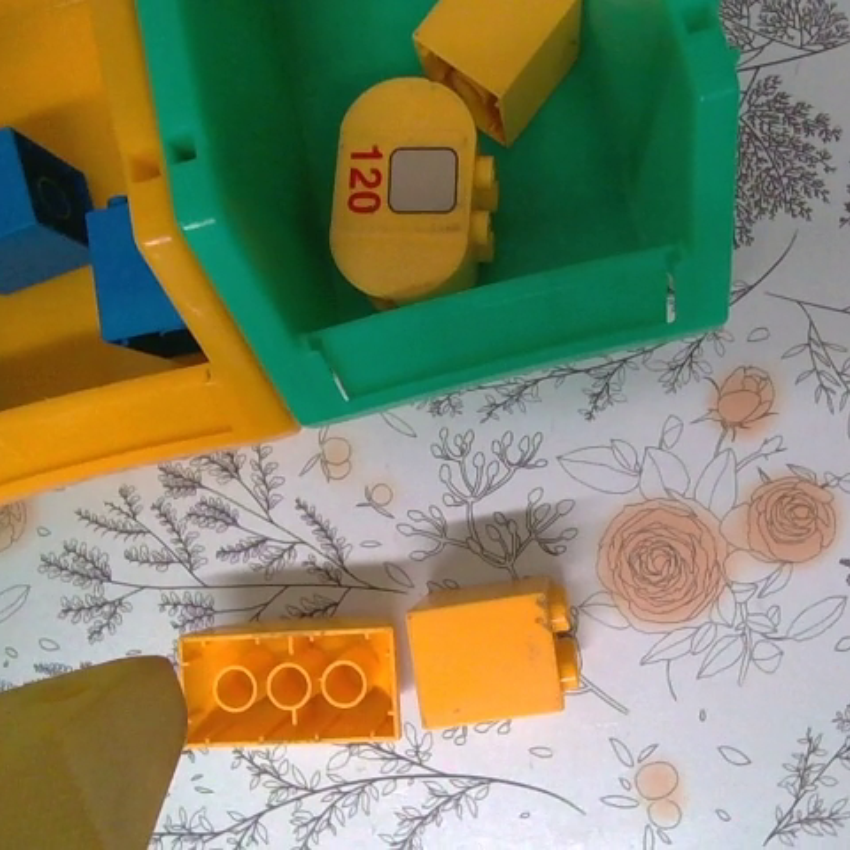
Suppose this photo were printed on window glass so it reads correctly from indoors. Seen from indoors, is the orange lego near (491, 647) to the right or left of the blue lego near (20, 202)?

right

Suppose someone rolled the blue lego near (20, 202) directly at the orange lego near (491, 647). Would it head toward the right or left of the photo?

right

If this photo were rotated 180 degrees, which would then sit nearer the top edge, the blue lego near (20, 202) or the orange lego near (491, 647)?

the orange lego

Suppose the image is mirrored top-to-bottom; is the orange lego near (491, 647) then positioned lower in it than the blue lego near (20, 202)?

no

